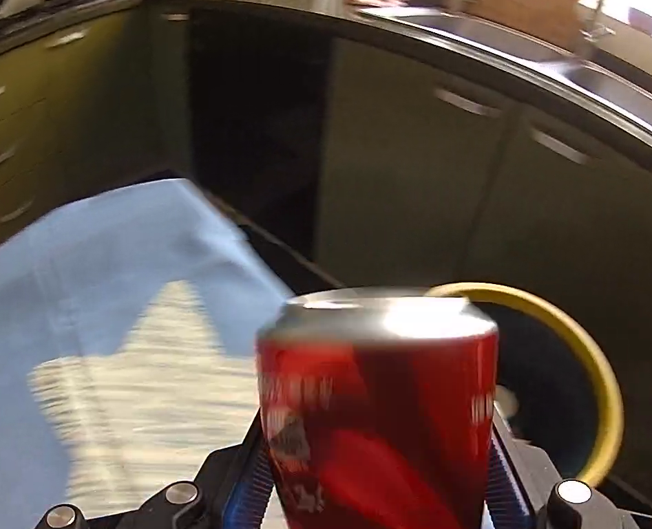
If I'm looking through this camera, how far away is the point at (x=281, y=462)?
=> around 0.082 metres
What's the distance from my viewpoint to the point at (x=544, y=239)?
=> around 0.668 metres
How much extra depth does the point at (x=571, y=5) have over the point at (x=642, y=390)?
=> around 0.162 metres
